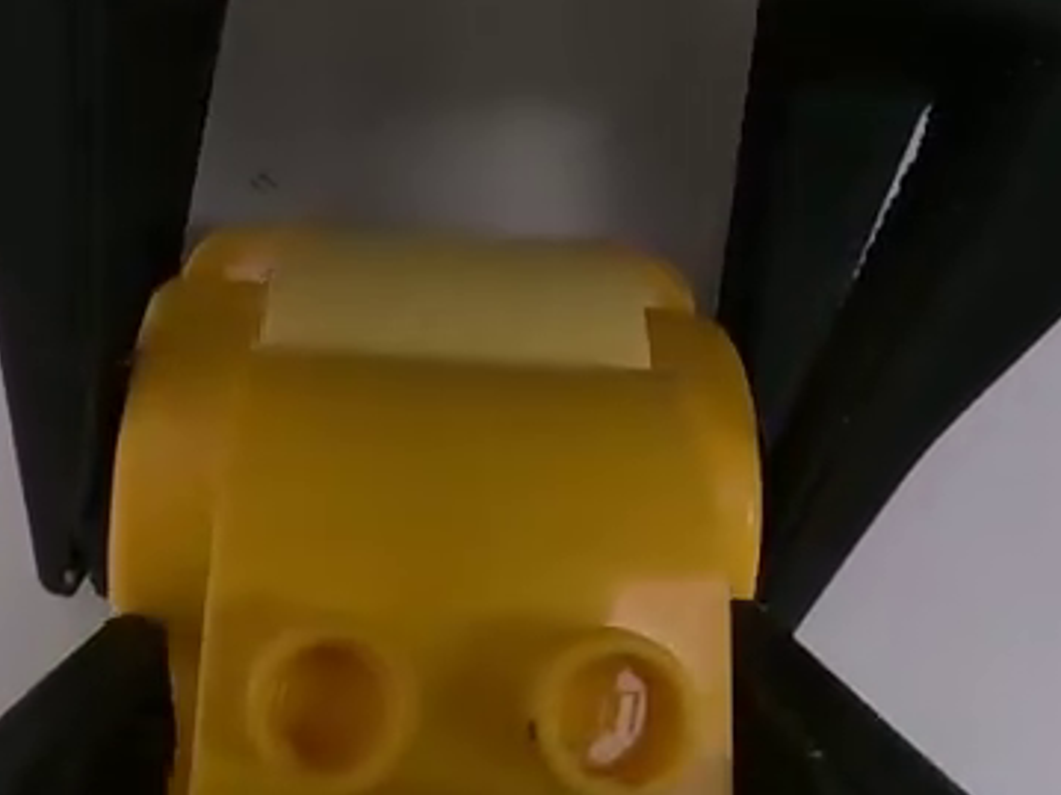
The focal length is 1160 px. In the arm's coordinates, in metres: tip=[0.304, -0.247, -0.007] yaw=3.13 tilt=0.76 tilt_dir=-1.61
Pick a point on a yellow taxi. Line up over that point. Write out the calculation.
Yellow taxi: pixel (465, 515)
Going straight down, the gripper lands at: (436, 675)
Offset right in the picture ≈ 0.001 m
Offset up in the picture ≈ 0.011 m
Picture right, in the arm's axes = (cos(yaw), sin(yaw)) = (cos(3.13), sin(3.13)) = (-1.000, 0.012)
Picture up, in the arm's axes = (-sin(yaw), cos(yaw)) = (-0.012, -1.000)
Move = offset right · picture right + offset up · picture up = 0.001 · (-1.000, 0.012) + 0.011 · (-0.012, -1.000) = (-0.001, -0.011) m
New position = tip + move = (0.304, -0.247) + (-0.001, -0.011) = (0.303, -0.258) m
Distance to move = √((-0.001)² + (-0.011)²) = 0.011 m
Lined up before the move (within 0.02 m)? 0.011 < 0.02, so yes
